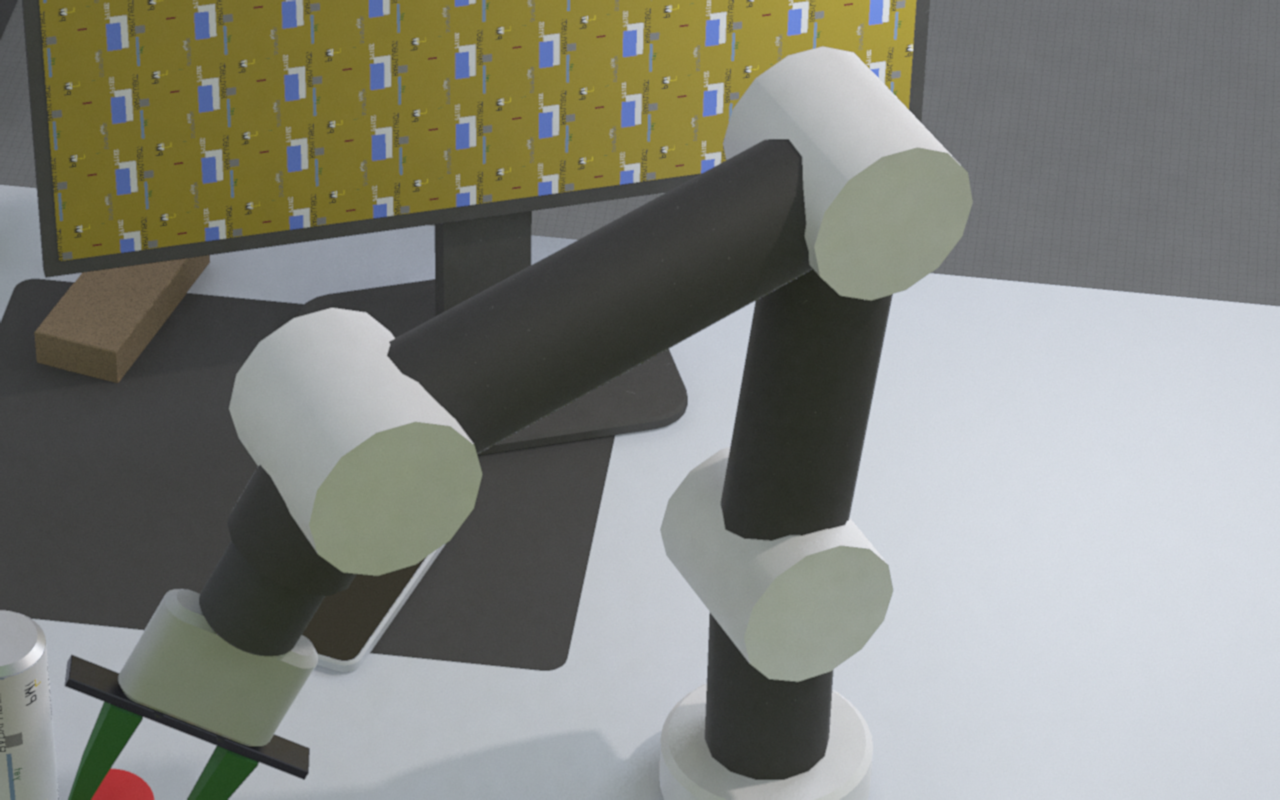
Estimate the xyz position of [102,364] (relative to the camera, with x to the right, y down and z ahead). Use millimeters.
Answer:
(-330, -22, 2753)

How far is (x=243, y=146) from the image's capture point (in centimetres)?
262.4

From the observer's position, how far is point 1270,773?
250.7 centimetres

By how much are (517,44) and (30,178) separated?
1601mm

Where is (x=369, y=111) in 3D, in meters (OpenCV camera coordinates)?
(-0.159, -0.169, 2.632)

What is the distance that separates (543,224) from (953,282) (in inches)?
50.81

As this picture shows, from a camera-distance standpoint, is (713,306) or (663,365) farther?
(663,365)

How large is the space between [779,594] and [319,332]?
1.059 feet

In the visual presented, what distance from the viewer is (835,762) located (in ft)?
8.06

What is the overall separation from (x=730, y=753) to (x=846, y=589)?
0.456 ft

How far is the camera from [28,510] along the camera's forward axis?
8.736 ft

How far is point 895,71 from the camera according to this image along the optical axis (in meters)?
2.71

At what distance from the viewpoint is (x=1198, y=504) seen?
2689 mm

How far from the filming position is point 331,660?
255.3 cm

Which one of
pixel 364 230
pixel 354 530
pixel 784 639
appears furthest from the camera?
pixel 364 230

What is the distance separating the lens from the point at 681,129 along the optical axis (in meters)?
2.70

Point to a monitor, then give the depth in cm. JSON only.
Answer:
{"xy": [406, 132], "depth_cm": 264.8}
